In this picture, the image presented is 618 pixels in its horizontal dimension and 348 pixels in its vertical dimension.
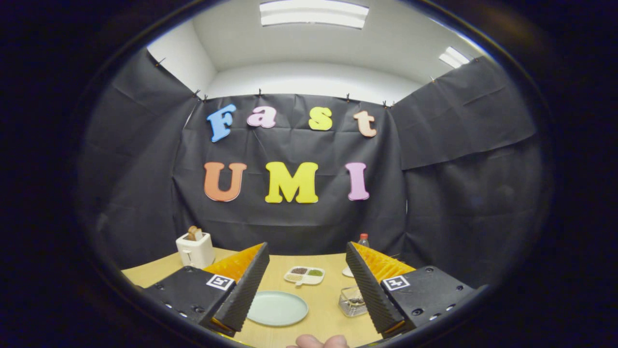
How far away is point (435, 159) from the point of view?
832 millimetres

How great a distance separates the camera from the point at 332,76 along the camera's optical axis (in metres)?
1.629

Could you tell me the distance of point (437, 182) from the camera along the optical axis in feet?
2.682

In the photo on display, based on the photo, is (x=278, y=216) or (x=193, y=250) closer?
(x=193, y=250)

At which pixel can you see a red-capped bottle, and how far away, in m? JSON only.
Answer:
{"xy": [363, 239], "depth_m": 0.547}

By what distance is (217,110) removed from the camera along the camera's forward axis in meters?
1.104

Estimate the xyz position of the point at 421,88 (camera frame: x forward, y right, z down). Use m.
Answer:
(0.860, 0.938, -0.882)

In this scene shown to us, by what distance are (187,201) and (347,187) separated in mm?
1199

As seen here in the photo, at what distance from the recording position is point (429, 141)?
884mm

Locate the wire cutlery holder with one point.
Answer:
(351, 301)

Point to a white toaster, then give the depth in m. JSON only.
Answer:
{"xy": [196, 248], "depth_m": 0.402}

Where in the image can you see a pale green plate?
(277, 308)

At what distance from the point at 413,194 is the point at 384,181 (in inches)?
10.73

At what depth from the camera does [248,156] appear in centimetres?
104.7

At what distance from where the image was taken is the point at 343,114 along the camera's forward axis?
1247 millimetres

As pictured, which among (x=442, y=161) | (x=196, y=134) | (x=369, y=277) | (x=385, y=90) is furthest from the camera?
(x=385, y=90)

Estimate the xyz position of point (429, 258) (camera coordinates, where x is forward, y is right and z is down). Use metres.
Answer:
(0.697, 0.814, 0.653)

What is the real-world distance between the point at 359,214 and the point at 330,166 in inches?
17.80

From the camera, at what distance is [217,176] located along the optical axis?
0.970 meters

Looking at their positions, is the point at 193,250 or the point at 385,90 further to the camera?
the point at 385,90

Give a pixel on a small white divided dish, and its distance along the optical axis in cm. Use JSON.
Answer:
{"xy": [304, 275], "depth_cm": 52.7}

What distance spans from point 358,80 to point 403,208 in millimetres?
1888
